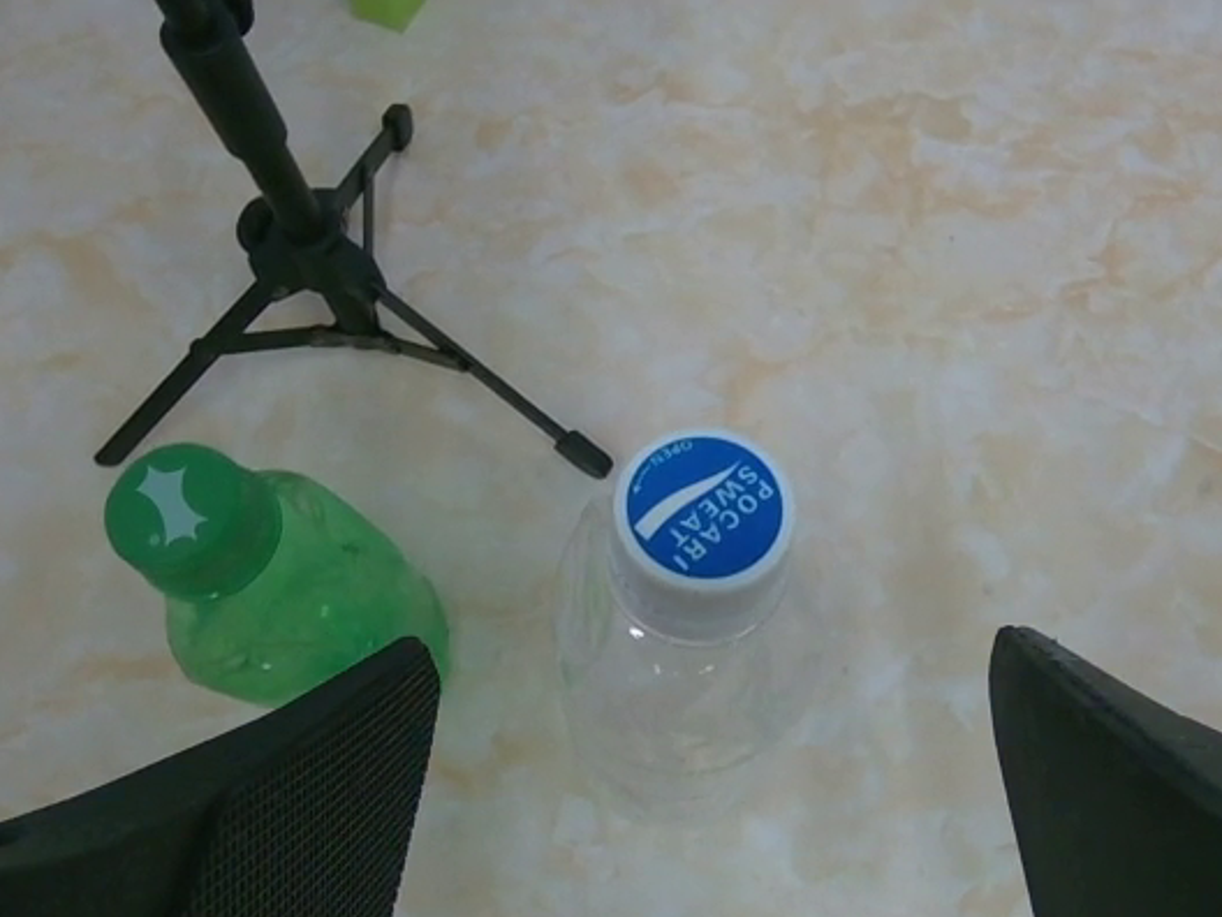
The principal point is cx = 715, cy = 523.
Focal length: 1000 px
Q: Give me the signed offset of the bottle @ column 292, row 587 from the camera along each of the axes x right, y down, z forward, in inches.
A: [-3.9, 0.6, 9.2]
